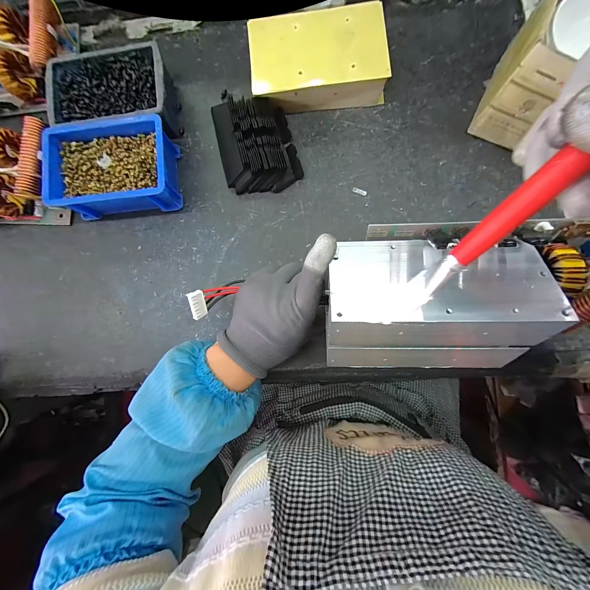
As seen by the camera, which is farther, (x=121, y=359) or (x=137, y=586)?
(x=121, y=359)

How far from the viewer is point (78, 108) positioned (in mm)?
332

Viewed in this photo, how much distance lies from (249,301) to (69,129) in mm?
306

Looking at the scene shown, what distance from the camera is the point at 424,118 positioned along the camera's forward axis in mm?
355

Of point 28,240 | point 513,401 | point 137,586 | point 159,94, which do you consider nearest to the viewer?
point 137,586

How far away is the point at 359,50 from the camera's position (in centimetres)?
32.0

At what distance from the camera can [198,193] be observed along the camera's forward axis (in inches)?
14.13

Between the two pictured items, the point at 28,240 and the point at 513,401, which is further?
the point at 513,401

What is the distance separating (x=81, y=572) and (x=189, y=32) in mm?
621

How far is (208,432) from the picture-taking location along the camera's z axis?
23.5cm

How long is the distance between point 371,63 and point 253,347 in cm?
35.9

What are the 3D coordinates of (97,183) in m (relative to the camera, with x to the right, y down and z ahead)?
(-0.251, -0.142, 0.337)

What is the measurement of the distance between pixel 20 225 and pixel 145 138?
214mm

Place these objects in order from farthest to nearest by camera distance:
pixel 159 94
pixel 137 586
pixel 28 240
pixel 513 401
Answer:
pixel 513 401, pixel 28 240, pixel 159 94, pixel 137 586

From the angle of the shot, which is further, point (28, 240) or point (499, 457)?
point (499, 457)

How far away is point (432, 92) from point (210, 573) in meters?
0.546

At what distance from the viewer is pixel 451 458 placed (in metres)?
0.228

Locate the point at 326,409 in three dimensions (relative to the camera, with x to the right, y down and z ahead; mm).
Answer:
(45, 164, 381)

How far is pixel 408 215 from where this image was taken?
0.342 metres

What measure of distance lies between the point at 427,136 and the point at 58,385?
0.584 meters

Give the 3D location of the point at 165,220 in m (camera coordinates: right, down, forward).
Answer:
(-0.176, -0.101, 0.359)

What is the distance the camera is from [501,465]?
2.272 feet

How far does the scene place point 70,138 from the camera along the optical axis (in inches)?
12.94
